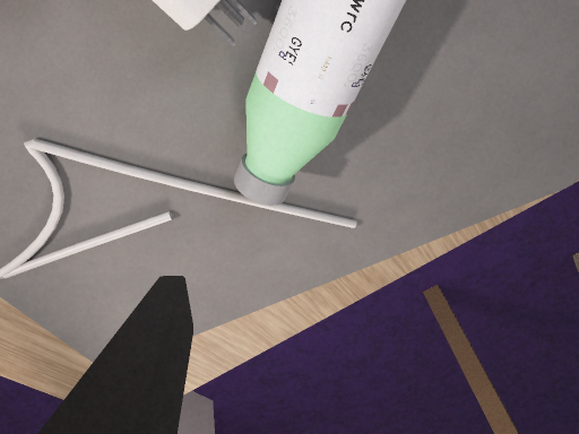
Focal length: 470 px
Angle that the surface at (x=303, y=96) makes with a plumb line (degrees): 72°
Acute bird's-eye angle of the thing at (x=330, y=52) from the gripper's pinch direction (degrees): 67°
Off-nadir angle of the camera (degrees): 42°
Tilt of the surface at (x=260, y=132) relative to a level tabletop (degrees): 53°
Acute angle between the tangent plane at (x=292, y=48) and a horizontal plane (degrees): 49°
